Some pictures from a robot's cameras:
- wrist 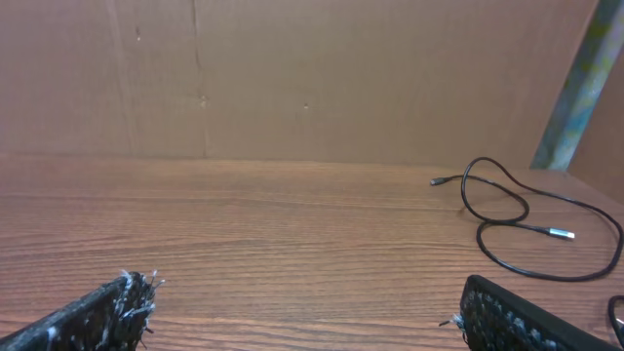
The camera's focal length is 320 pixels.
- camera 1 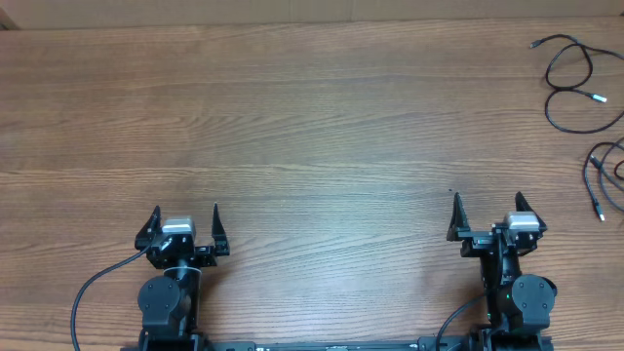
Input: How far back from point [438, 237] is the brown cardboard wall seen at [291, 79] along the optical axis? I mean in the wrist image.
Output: Roughly 15.0 cm
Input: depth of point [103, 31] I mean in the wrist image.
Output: Roughly 53.7 cm
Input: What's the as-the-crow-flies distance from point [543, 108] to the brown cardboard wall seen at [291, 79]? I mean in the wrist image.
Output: Roughly 48.7 cm
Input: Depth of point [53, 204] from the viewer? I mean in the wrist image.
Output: Roughly 46.4 cm
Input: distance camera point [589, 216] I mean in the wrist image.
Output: Roughly 49.4 cm
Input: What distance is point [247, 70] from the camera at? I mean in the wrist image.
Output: Roughly 57.0 cm
